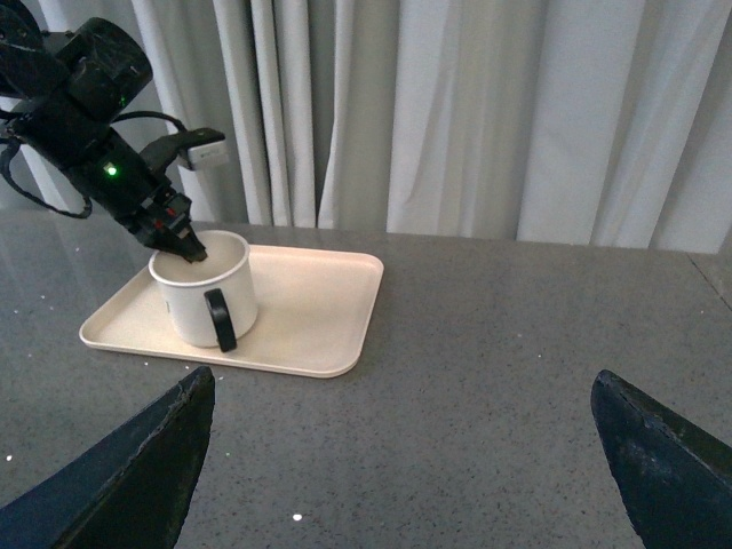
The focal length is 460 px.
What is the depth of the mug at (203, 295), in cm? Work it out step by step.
Physical size: about 8.7 cm
Opposite edges: (169, 312), (251, 274)
Size in the image = sqrt((251 - 169)^2 + (312 - 274)^2) = 90 px
Depth = focal length * physical size / size in the image = 460 * 8.7 / 90 = 44.5 cm
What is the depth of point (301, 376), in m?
0.43
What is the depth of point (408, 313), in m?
0.52
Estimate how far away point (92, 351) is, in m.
0.47
